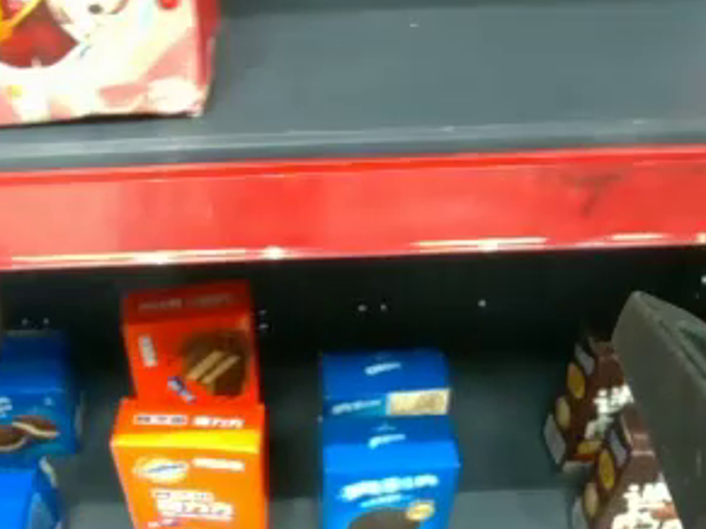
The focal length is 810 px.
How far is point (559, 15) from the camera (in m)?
0.41
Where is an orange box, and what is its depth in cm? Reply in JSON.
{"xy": [192, 467], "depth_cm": 55.2}
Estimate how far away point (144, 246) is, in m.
0.34
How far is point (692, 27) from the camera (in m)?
0.40
